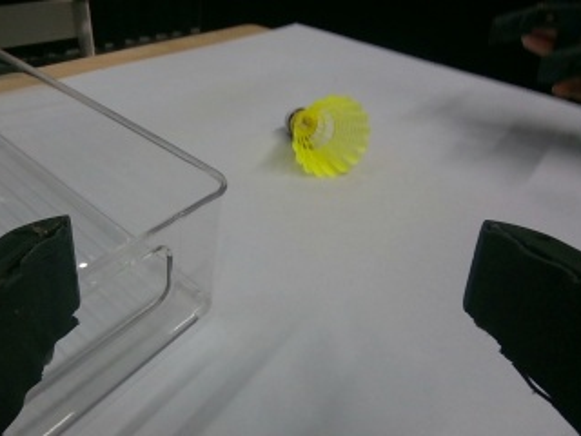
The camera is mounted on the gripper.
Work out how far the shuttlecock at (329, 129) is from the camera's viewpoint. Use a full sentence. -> From the viewpoint of this photo, the shuttlecock at (329, 129) is 32.3 cm away.
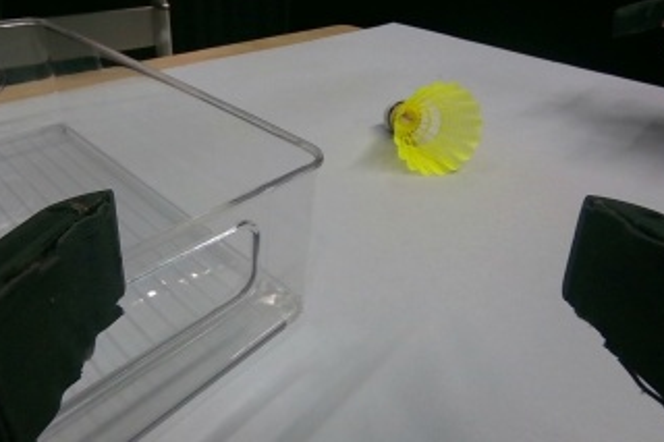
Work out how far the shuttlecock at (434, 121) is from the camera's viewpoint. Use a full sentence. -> From the viewpoint of this photo, the shuttlecock at (434, 121) is 32.6 cm away.
